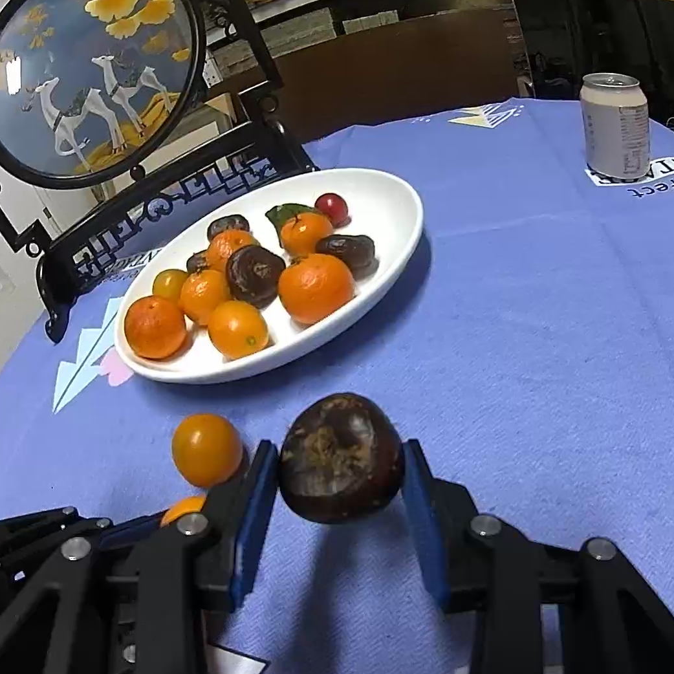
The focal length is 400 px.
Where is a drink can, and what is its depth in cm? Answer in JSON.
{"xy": [614, 125], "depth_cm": 22.8}
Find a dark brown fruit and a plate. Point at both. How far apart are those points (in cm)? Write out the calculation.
Dark brown fruit: at (341, 456), depth ≈ 10.8 cm
Plate: at (402, 209), depth ≈ 27.8 cm
Gap across the image ≈ 14.0 cm
Depth gap = 27.8 - 10.8 = 17.0 cm
Distance = √(gap across the image² + depth gap²) = √(14.0² + 17.0²) = 22.0 cm
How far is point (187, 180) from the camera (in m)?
0.431
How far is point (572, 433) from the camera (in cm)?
15.0
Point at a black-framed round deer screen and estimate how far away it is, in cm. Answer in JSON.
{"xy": [92, 67], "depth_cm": 30.3}
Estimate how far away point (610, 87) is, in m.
0.211
